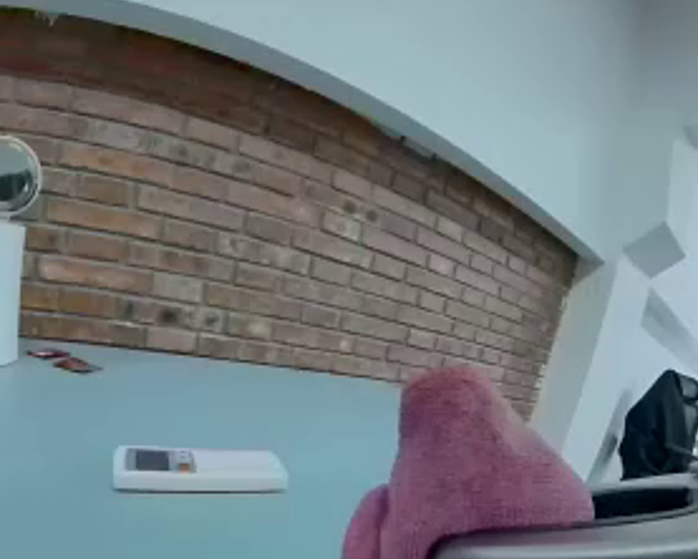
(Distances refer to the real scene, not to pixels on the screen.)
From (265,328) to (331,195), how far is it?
0.36m

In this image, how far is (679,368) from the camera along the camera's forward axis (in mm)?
2515

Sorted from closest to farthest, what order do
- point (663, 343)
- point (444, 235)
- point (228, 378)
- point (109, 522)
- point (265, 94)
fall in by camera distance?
point (109, 522), point (228, 378), point (265, 94), point (444, 235), point (663, 343)

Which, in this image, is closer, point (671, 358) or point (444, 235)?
point (444, 235)

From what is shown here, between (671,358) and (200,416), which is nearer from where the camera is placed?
(200,416)

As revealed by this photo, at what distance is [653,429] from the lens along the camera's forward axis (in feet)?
5.95

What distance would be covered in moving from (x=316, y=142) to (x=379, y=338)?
1.750 feet

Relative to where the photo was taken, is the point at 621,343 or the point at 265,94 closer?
the point at 265,94

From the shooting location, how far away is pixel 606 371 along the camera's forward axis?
1460 millimetres

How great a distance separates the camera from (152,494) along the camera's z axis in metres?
0.25

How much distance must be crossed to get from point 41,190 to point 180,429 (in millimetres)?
594

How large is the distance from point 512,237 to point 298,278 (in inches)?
32.43

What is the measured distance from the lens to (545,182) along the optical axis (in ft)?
3.99

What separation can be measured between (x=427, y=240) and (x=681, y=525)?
1104 millimetres

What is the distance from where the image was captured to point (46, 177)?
2.144 feet

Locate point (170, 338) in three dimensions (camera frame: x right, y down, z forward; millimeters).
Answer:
(-387, 112, 777)

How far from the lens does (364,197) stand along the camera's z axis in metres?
1.02

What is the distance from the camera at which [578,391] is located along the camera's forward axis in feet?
4.59

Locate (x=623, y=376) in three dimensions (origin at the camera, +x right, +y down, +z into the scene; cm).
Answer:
(131.4, 37.6, 156.3)

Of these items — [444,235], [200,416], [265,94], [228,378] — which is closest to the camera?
[200,416]

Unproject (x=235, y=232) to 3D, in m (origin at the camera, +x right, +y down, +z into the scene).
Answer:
(-0.248, -0.110, 0.854)

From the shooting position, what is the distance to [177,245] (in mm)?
788

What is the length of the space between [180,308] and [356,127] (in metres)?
0.62
